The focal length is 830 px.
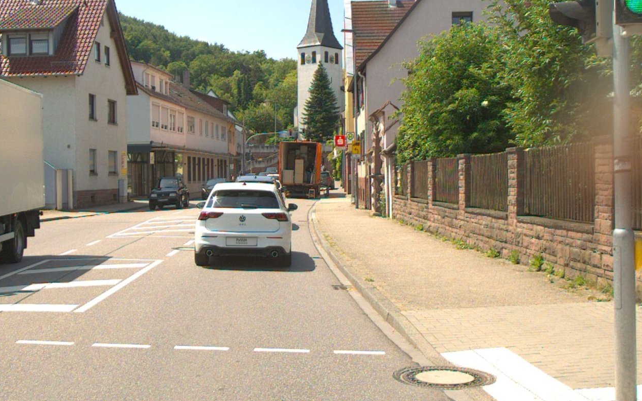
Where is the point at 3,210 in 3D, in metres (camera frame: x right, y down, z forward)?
(-5.26, 0.16, 13.38)

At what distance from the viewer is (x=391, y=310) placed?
9.37 meters

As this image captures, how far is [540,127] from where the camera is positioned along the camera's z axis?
1381 centimetres

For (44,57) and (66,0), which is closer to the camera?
(44,57)

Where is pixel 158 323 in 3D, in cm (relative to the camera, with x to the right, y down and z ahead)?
(-173, 125, 871)

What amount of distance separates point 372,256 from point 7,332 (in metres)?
9.00

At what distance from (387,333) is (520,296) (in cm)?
260

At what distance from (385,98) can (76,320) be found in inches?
1243

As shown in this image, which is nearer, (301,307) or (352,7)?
(301,307)

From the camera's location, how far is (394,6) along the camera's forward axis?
6375 centimetres

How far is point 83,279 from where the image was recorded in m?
12.1

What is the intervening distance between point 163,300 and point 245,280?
2.43 m

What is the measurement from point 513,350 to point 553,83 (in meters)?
7.32

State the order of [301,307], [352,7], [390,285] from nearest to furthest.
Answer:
[301,307] < [390,285] < [352,7]

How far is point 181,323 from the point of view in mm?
8903

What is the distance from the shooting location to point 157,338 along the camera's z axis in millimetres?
7921

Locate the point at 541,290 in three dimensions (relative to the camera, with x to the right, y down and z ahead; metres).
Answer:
(2.72, 1.07, 10.47)

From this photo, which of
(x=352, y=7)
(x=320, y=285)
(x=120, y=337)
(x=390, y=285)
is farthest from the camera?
(x=352, y=7)

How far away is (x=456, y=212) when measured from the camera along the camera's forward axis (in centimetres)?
1826

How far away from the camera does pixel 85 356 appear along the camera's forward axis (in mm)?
7037

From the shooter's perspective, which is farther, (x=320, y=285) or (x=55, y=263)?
(x=55, y=263)

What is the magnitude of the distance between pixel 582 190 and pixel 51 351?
24.4 ft

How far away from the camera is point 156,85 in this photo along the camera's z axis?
61.8 m
